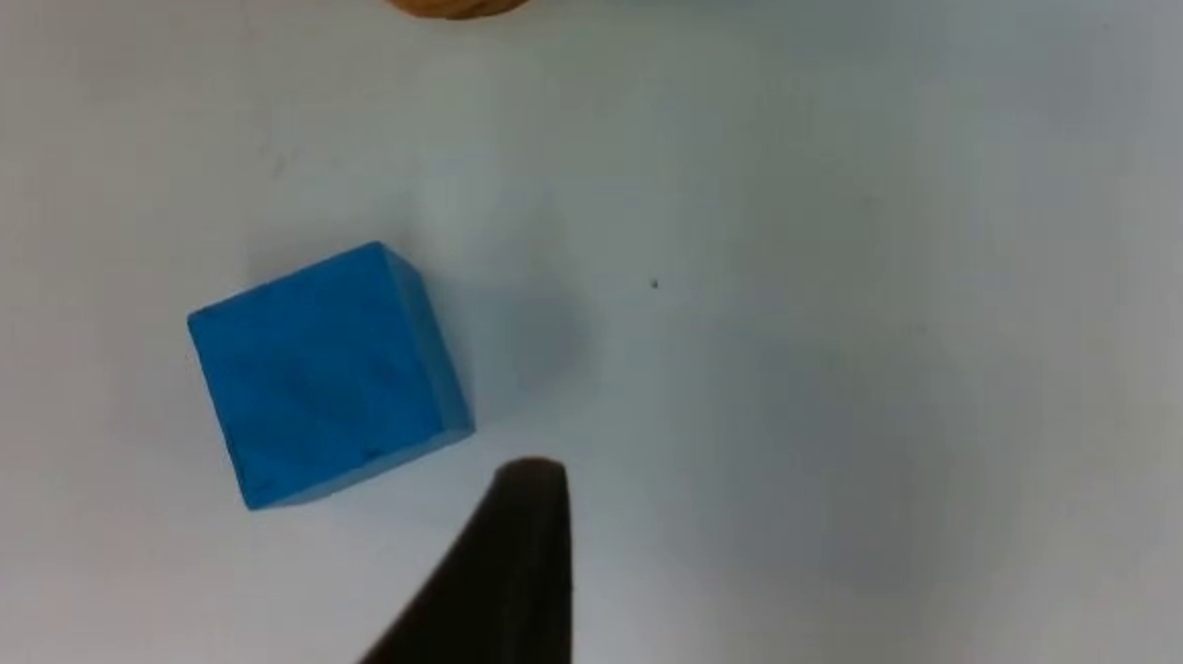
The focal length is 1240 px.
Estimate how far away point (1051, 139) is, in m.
0.352
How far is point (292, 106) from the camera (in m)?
0.363
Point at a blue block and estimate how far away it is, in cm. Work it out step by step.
Pixel: (328, 369)
Edge pixels: (291, 276), (364, 475)
Size in the image = √((364 - 291)² + (475 - 276)²) = 212 px
Actual size ≈ 5.1 cm
Depth = focal length · actual size / size in the image = 1240 · 5.1 / 212 = 29.8 cm
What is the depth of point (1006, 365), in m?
0.341
